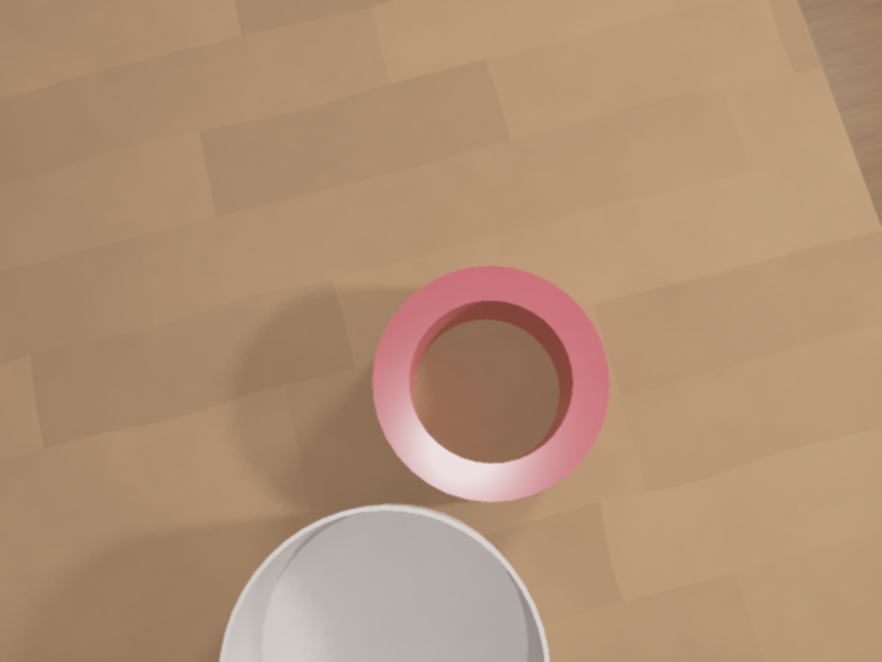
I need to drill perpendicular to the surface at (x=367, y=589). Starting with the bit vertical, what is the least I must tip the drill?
0°

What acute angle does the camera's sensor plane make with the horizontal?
10°

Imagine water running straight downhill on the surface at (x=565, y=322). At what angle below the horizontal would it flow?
0°

